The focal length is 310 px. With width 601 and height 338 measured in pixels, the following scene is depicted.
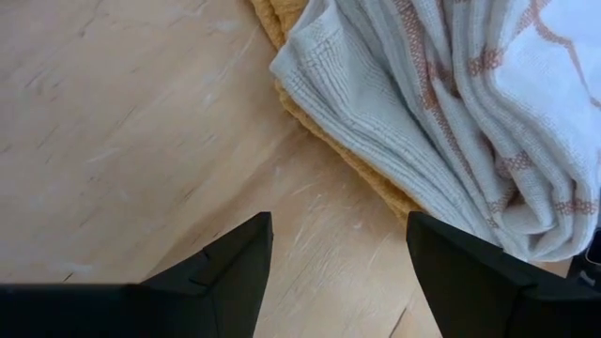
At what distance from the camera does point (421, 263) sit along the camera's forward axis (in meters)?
0.092

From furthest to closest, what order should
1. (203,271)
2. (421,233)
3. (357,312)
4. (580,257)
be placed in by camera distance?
1. (580,257)
2. (357,312)
3. (421,233)
4. (203,271)

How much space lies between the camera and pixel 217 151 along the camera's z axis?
0.128m

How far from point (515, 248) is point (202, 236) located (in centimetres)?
12.6

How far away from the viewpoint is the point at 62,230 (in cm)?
10.1

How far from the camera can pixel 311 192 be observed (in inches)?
5.99

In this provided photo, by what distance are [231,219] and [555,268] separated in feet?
1.080

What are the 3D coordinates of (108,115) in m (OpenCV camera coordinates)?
(-0.069, -0.020, 0.107)

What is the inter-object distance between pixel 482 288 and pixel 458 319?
15 millimetres

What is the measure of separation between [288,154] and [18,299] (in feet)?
0.376

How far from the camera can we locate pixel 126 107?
4.34 inches

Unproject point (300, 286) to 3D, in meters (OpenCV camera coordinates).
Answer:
(-0.002, 0.056, 0.150)

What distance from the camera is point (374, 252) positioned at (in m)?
0.175

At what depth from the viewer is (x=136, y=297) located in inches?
1.46

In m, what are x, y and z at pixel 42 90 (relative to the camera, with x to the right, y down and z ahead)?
(-0.085, -0.027, 0.098)

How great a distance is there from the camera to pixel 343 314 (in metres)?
0.163

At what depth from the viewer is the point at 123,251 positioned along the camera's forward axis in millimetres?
110

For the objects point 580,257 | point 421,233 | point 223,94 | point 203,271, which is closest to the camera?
point 203,271

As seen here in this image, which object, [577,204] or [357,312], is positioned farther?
[357,312]

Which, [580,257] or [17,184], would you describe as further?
[580,257]

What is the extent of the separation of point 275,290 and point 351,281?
46 millimetres

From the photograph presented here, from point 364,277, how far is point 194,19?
153 mm

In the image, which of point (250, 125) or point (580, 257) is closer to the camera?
point (250, 125)
